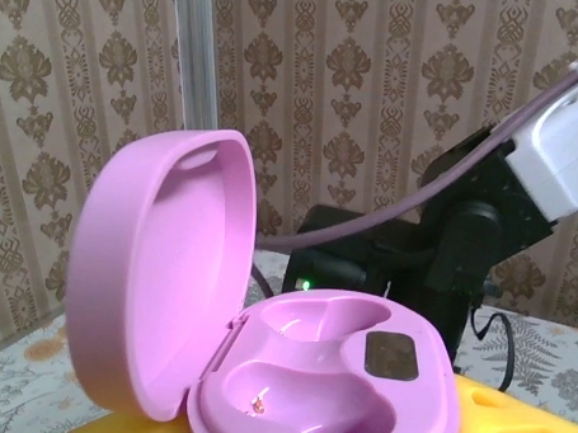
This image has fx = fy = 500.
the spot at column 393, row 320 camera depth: 9.3 centimetres
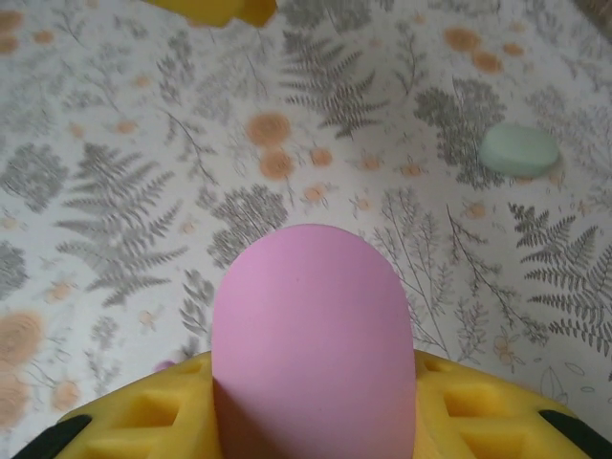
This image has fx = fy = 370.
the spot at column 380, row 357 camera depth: 7.0 centimetres
